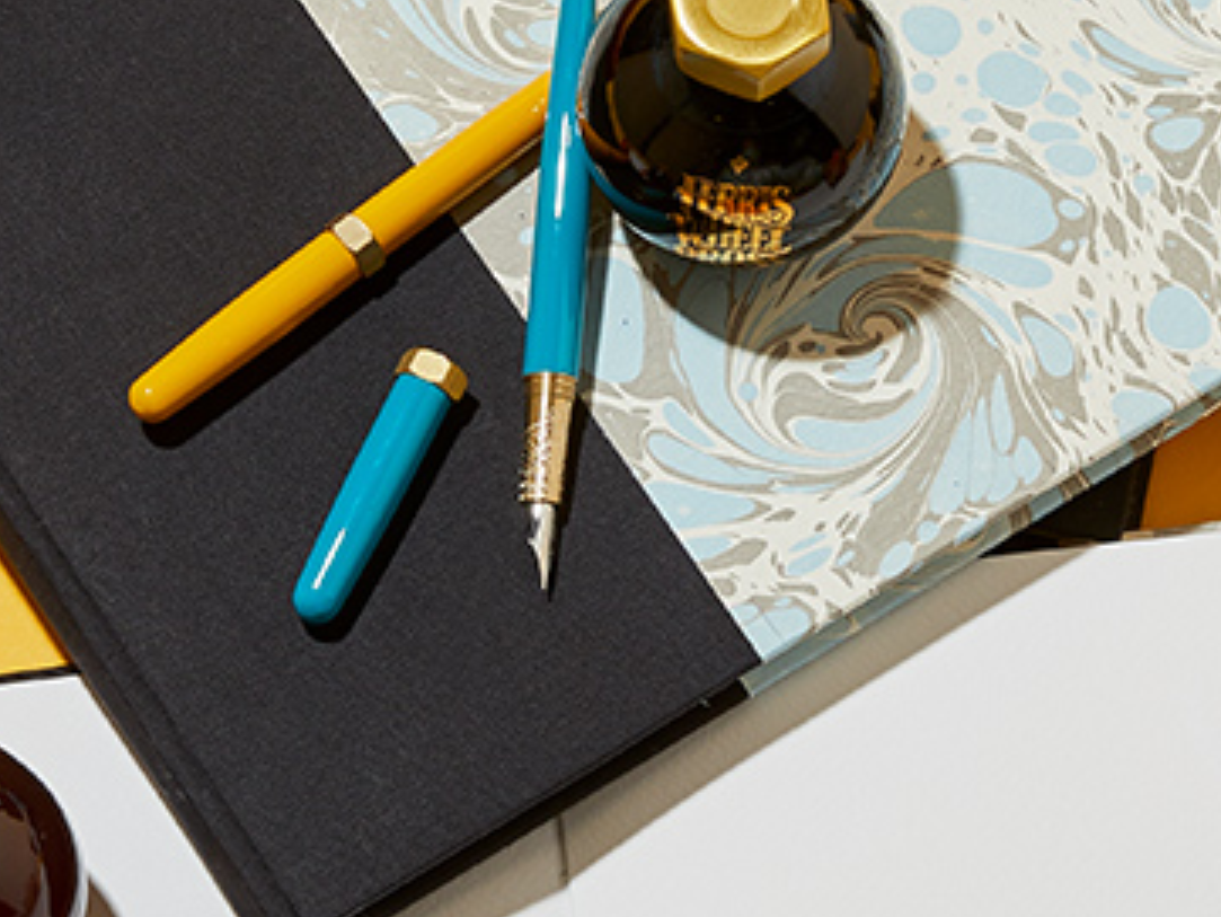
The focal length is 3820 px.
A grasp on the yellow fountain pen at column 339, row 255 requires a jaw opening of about 1.3 centimeters.
